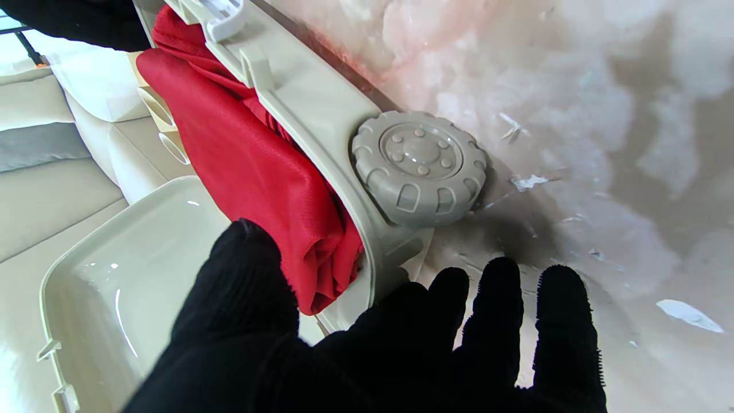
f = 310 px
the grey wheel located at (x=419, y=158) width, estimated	5.1 centimeters
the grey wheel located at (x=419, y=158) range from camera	11.8 centimeters
